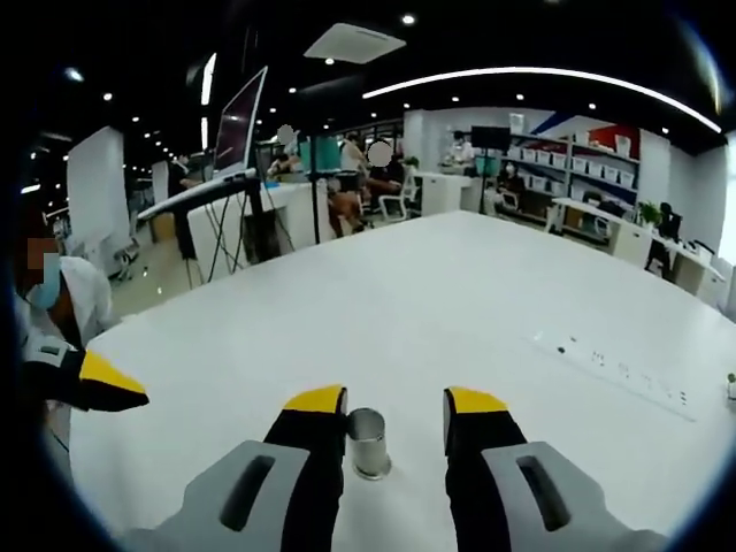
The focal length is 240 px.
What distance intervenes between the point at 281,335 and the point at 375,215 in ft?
6.855

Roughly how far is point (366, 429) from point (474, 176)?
4.203 meters

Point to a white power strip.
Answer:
[622, 363]

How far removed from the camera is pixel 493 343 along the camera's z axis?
0.237 metres

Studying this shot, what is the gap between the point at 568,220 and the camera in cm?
337.6

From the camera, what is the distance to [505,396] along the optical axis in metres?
0.175

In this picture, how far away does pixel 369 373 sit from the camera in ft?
0.682

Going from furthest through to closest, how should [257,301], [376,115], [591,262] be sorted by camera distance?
[376,115] → [591,262] → [257,301]

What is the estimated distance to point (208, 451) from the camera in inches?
4.54

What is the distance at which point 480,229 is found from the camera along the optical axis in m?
0.648

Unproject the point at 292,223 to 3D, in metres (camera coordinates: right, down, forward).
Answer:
(-0.735, -0.462, 1.840)

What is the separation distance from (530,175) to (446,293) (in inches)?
196.37

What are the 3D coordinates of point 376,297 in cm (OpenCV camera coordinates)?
(-1.0, 2.2, 32.5)

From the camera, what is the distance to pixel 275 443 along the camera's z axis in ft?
0.189

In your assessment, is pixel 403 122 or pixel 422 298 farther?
pixel 403 122

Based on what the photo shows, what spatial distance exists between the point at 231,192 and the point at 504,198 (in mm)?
4307

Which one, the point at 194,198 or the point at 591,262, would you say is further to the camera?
the point at 591,262

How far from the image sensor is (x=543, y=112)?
10.974 ft

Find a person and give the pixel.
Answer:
(45, 309)
